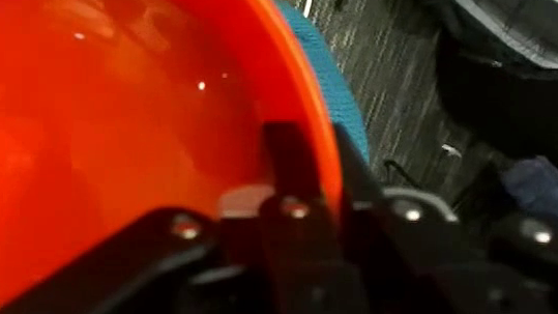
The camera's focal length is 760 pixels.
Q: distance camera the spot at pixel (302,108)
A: Roughly 15.1 cm
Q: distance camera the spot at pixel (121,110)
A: Roughly 18.4 cm
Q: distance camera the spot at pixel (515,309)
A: Roughly 10.1 cm
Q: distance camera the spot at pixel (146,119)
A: Roughly 18.4 cm
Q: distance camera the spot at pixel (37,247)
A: Roughly 19.4 cm
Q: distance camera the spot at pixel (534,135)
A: Roughly 169.7 cm
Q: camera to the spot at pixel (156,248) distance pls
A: Roughly 11.3 cm
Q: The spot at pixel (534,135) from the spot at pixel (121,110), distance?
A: Roughly 161.8 cm
